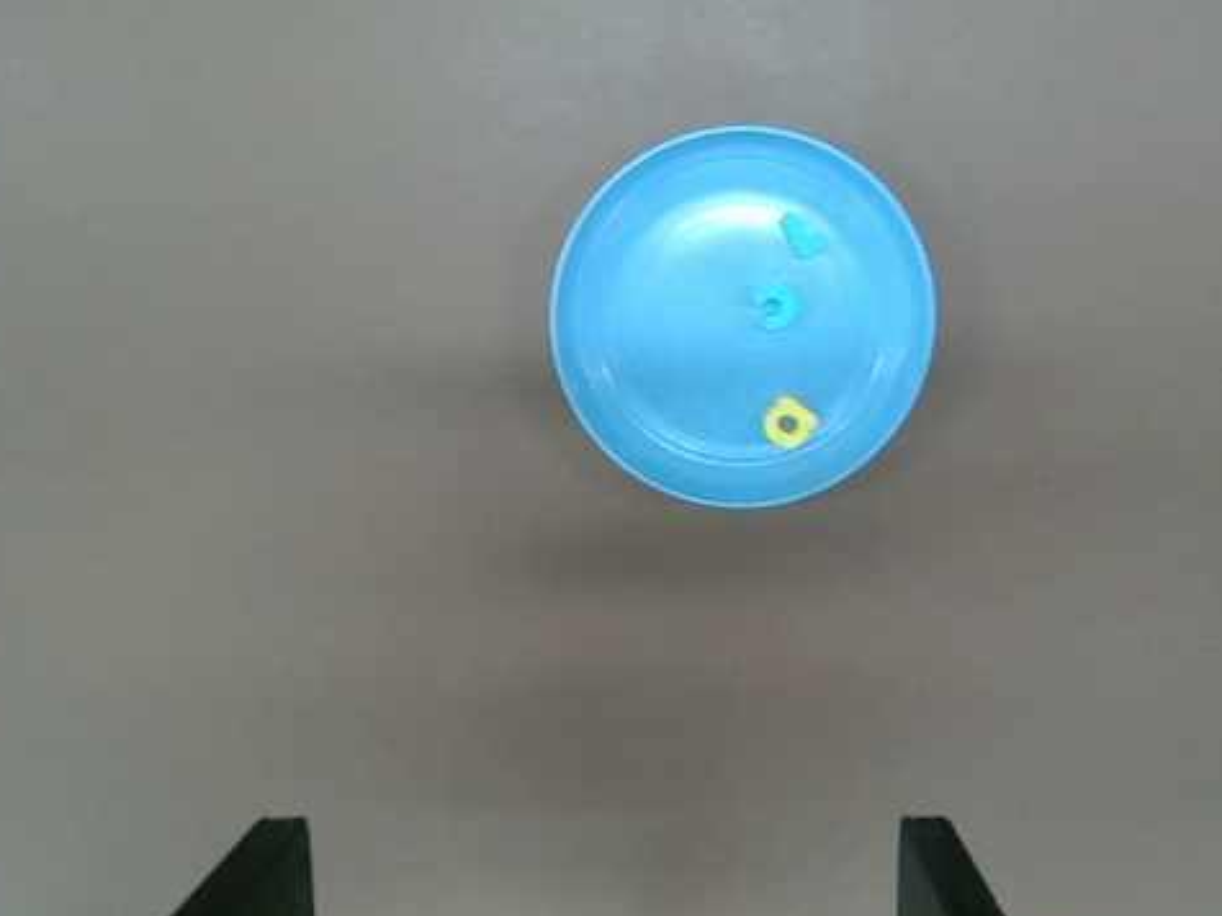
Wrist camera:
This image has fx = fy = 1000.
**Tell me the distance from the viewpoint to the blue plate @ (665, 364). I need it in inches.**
Depth: 21.3 inches.

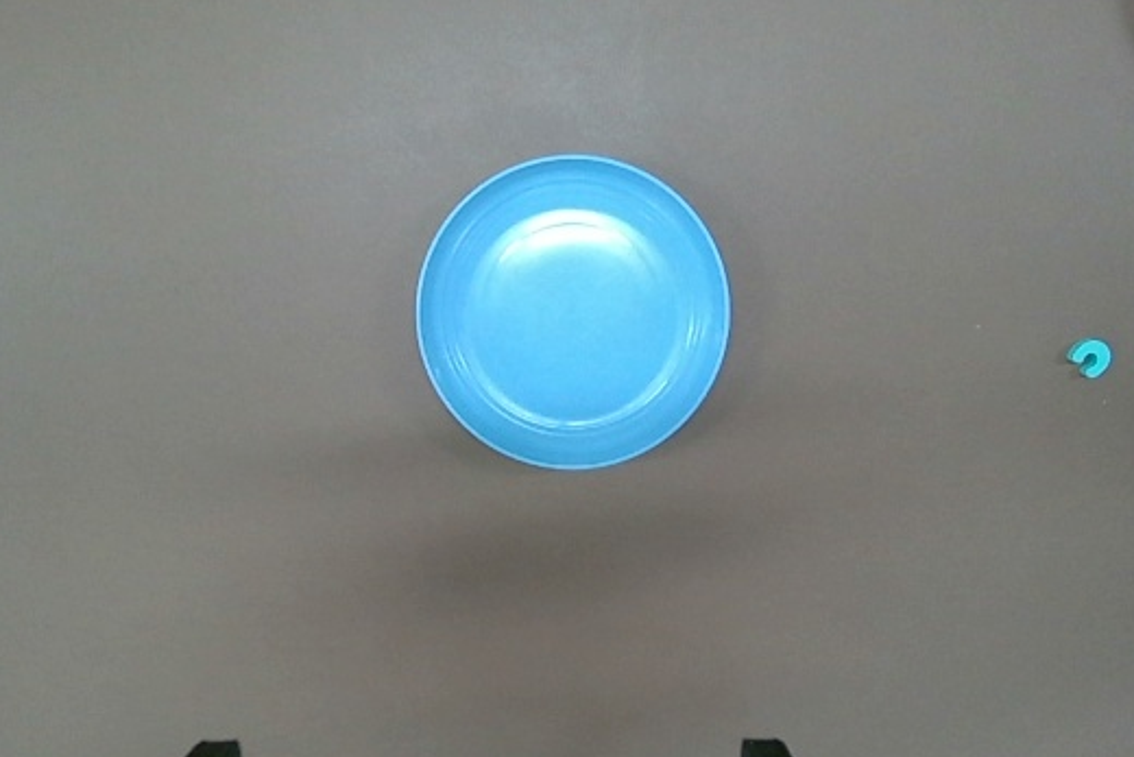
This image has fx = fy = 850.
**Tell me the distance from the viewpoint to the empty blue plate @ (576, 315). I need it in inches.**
Depth: 21.7 inches.

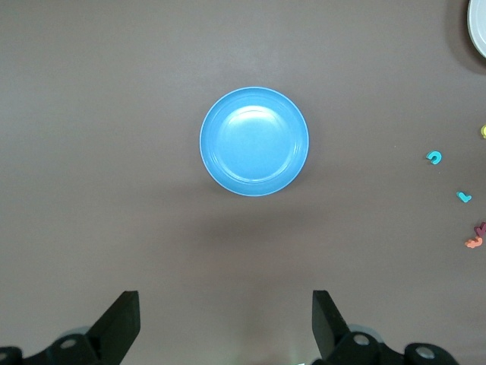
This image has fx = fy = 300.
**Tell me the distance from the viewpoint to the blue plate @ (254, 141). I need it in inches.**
Depth: 21.7 inches.

